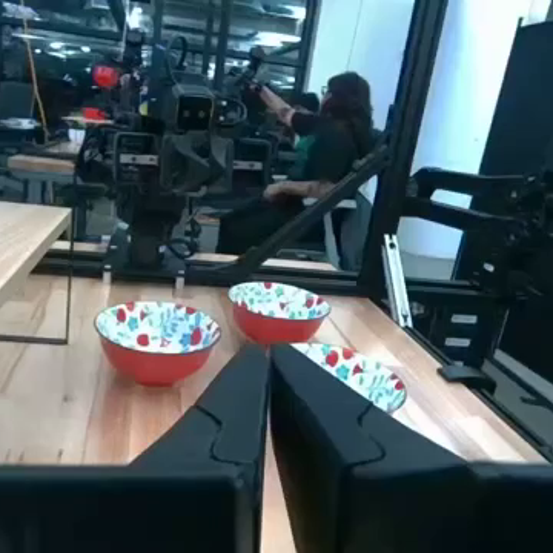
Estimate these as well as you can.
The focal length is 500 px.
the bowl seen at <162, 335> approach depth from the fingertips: 37.9 centimetres
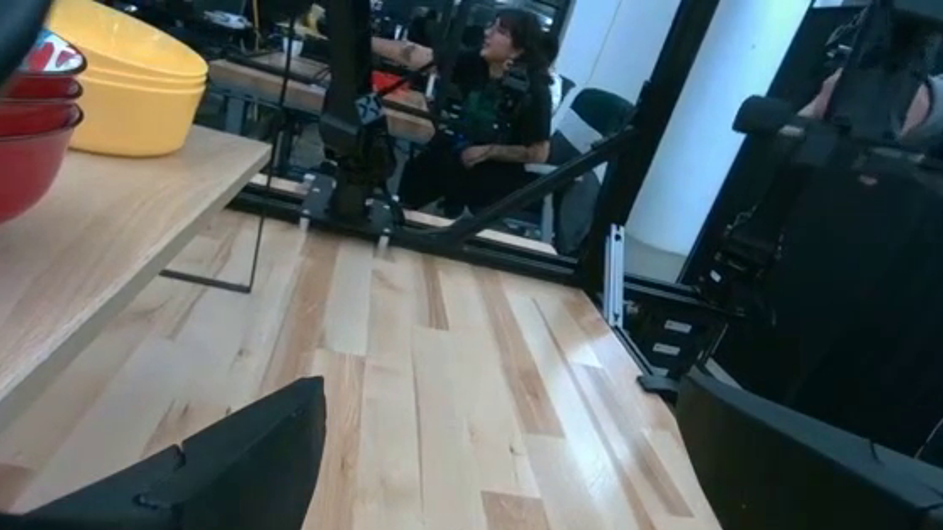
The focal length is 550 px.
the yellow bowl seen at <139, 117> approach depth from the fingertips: 25.9 centimetres
